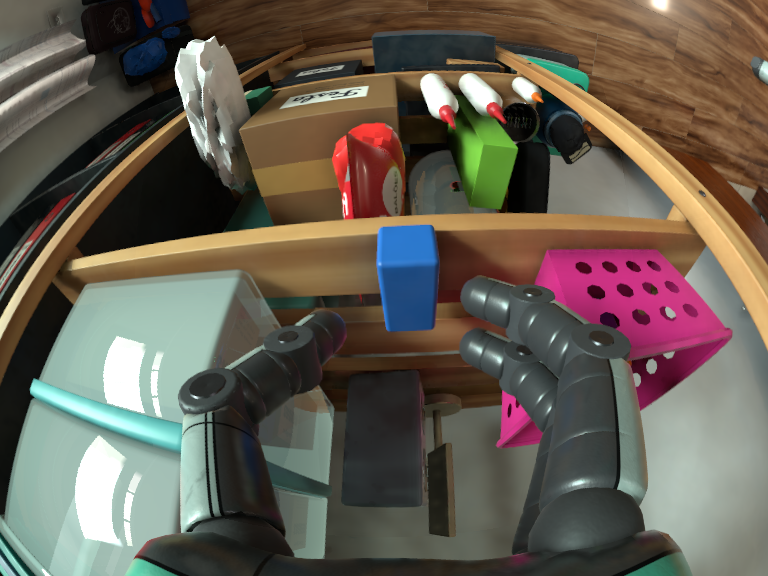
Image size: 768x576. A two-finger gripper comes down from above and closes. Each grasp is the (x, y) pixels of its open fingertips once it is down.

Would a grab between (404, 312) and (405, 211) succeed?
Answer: Yes

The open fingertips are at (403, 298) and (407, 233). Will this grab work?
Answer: No

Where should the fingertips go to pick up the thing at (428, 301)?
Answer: [[364, 272], [453, 268]]

